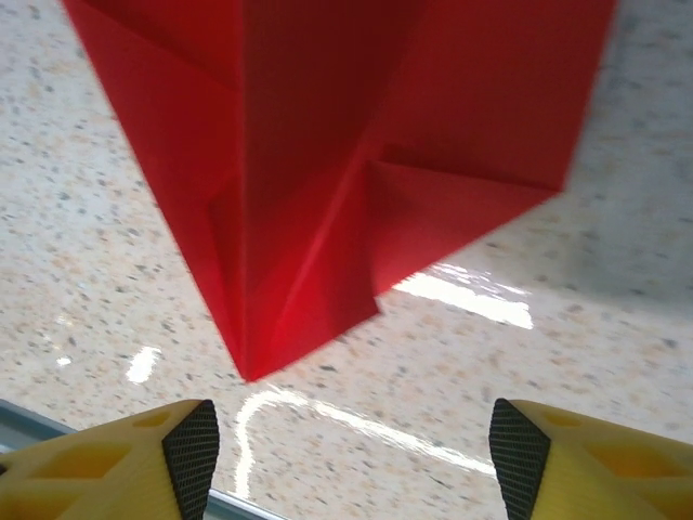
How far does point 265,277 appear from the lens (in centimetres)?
12.7

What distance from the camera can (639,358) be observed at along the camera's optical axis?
11.7 centimetres

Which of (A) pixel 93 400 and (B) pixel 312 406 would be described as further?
(A) pixel 93 400

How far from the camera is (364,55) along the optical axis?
0.325ft

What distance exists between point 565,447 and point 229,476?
0.574ft

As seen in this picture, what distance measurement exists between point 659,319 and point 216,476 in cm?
19.3

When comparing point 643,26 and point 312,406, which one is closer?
point 643,26

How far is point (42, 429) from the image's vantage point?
0.773 ft

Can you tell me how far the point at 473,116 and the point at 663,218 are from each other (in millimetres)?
52

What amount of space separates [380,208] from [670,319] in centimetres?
8.2

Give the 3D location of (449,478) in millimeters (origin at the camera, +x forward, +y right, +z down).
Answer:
(157, 38, 80)

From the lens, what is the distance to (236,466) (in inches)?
7.62

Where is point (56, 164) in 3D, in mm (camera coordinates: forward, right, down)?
(150, -104, -36)

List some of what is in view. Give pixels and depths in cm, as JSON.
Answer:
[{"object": "creased red paper", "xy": [326, 163], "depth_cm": 11.3}]

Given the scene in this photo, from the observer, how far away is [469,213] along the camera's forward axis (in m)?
0.113

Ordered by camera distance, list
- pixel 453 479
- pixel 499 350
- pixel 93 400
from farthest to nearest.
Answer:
pixel 93 400 → pixel 453 479 → pixel 499 350

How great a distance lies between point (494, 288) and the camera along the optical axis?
12.1 centimetres

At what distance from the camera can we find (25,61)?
136mm
